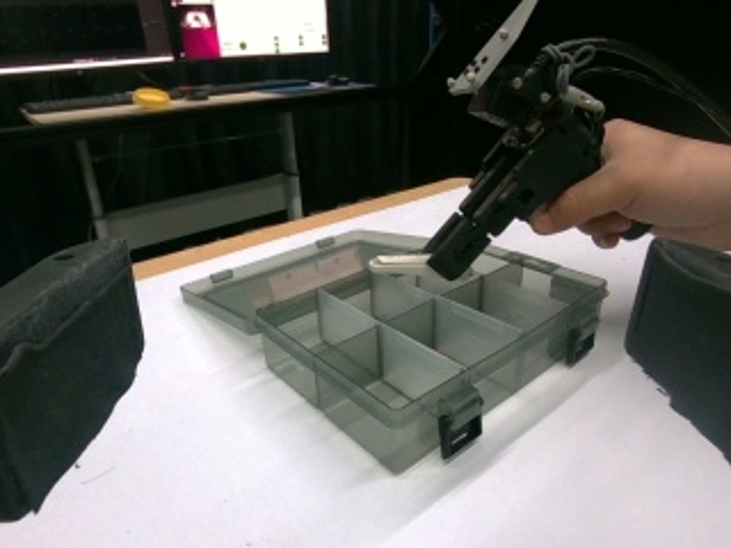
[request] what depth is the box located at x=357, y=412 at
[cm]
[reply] 25.0 centimeters
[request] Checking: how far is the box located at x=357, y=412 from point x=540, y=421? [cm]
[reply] 10.2 centimeters
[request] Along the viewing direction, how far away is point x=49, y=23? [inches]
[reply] 53.8 inches
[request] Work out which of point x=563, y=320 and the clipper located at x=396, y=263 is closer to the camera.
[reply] Point x=563, y=320
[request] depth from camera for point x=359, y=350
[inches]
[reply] 11.5 inches
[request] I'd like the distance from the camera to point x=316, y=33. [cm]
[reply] 179.0 centimeters
